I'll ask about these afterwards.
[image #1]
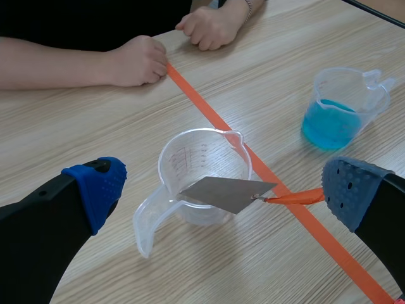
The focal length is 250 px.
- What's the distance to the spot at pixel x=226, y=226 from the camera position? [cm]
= 30.0
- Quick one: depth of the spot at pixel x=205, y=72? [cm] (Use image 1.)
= 47.2
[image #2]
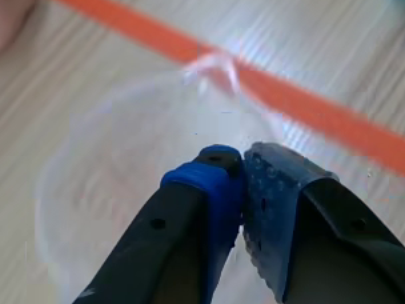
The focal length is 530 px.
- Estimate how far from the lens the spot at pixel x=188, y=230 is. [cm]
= 8.5
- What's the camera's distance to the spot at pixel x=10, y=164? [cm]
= 31.8
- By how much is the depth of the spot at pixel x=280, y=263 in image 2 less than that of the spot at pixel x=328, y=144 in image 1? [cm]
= 26.0
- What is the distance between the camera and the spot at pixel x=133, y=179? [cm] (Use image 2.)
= 24.3
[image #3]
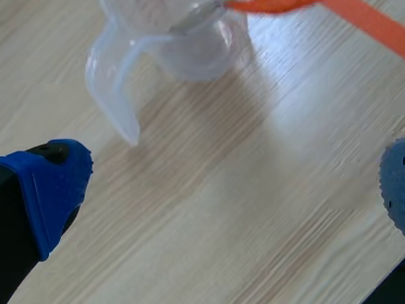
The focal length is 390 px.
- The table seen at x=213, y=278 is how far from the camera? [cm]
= 25.6
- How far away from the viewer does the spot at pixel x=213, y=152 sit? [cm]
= 27.9
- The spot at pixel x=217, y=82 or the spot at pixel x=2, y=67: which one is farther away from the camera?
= spot at pixel x=2, y=67
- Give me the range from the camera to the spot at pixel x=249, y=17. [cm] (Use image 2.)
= 32.4
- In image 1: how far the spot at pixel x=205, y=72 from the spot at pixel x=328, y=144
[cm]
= 25.4
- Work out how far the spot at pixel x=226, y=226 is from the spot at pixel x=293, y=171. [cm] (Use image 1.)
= 12.5
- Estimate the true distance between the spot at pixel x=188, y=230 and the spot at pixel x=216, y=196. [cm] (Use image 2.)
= 1.5
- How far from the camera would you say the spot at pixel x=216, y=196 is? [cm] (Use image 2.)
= 9.9
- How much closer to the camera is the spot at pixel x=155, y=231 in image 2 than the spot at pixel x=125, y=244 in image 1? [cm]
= 20.4
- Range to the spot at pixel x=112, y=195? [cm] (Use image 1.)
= 10.4
